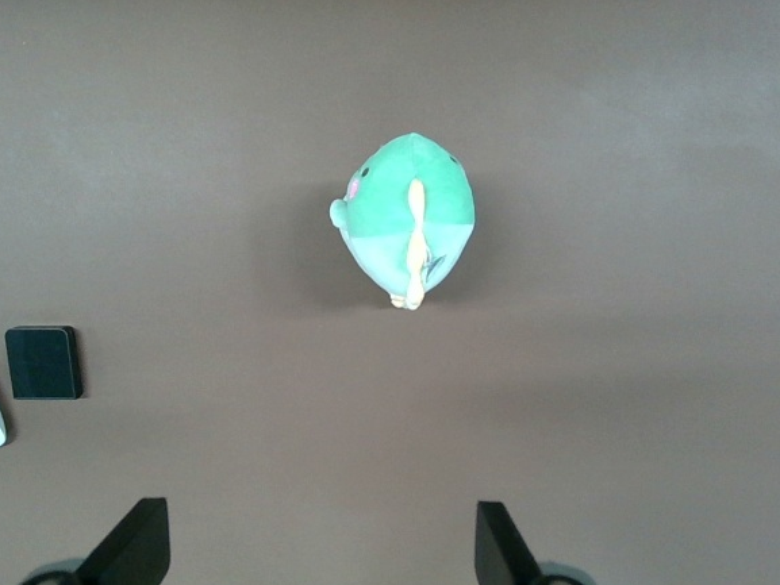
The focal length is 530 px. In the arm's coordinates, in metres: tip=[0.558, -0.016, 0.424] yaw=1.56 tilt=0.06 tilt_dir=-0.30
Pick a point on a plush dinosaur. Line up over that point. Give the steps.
Plush dinosaur: at (407, 220)
Going straight down, the gripper lands at: (354, 311)
Gap right in the picture ≈ 0.044 m
Gap up in the picture ≈ 0.094 m
Picture right, in the arm's axes = (cos(yaw), sin(yaw)) = (cos(1.56), sin(1.56)) = (0.011, 1.000)
Picture up, in the arm's axes = (-sin(yaw), cos(yaw)) = (-1.000, 0.011)
Move = gap right * picture right + gap up * picture up = 0.044 * (0.011, 1.000) + 0.094 * (-1.000, 0.011) = (-0.094, 0.045) m
Goal = tip + move = (0.558, -0.016) + (-0.094, 0.045) = (0.464, 0.029) m
Length of the move = sqrt((-0.094)^2 + 0.045^2) = 0.104 m
Lined up before the move (within 0.02 m)? 0.104 >= 0.02, so no
